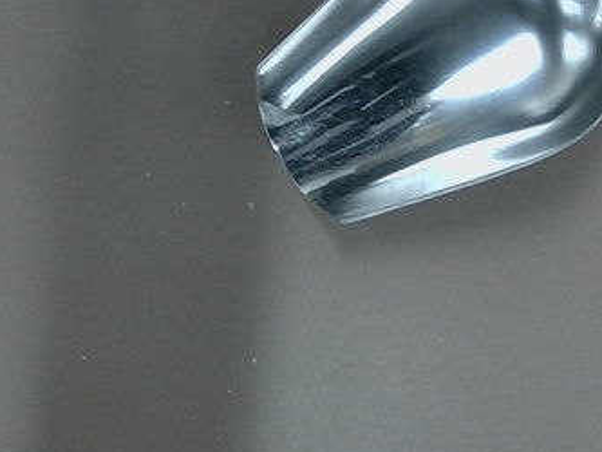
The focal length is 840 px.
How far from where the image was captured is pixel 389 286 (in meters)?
0.343

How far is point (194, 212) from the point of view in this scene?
0.349 metres

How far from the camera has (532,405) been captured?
1.120 feet

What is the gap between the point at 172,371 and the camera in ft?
1.169

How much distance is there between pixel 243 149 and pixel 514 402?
0.152 m

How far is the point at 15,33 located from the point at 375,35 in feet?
0.492

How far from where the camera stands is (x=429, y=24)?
30.9cm

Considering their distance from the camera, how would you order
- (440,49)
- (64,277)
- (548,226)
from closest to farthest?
(440,49) < (548,226) < (64,277)

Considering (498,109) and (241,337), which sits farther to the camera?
(241,337)

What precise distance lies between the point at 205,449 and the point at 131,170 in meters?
0.119

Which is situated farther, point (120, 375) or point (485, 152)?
point (120, 375)

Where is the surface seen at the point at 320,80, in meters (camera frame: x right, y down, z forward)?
(0.008, -0.056, 0.322)

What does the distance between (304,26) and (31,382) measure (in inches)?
7.30

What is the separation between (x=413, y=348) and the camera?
1.130 ft

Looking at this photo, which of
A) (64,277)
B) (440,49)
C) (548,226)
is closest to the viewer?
(440,49)

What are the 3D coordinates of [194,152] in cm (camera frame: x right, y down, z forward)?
(-4.4, -3.0, 34.7)

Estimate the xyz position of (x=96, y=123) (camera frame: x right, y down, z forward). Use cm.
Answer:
(-8.4, -4.2, 35.0)

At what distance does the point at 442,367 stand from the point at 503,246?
0.182 feet

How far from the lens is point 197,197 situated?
0.348m

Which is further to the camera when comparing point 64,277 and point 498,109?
point 64,277

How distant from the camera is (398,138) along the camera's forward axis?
321 millimetres

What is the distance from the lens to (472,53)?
30.8cm

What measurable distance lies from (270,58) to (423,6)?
6.3 centimetres
